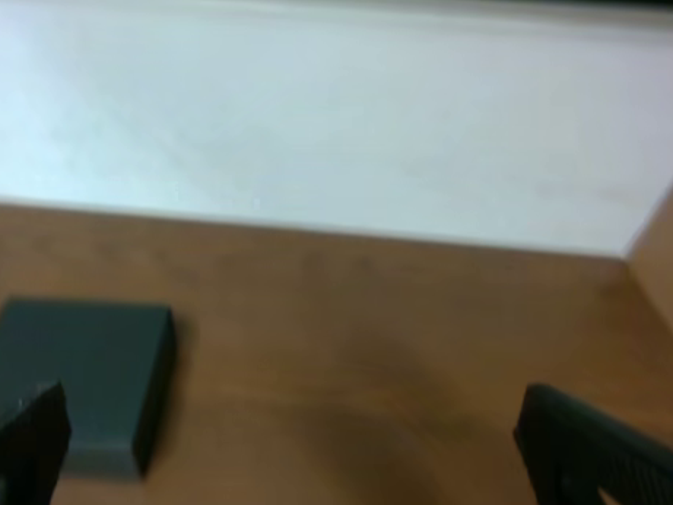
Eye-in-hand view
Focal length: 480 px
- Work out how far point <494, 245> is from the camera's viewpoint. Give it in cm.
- Roughly 87.0 centimetres from the viewpoint.
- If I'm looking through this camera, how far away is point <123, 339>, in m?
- Depth: 0.522 metres.
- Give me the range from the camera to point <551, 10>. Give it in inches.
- 23.9 inches, roughly.
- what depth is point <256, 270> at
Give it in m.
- 0.757 metres from the camera.
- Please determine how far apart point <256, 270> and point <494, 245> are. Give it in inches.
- Approximately 16.7 inches.
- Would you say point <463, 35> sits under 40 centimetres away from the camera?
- No.
